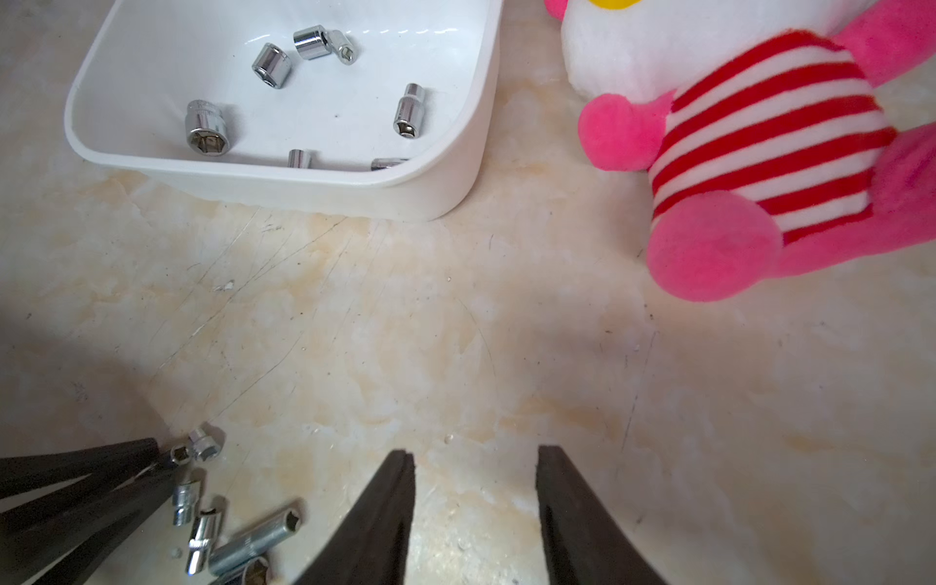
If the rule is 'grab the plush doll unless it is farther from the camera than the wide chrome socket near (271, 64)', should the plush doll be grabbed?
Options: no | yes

yes

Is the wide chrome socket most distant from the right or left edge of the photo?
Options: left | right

right

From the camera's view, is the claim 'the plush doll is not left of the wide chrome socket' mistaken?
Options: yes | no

no

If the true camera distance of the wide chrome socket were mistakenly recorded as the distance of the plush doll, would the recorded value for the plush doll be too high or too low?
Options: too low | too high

too high

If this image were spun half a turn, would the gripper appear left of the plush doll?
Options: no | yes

no

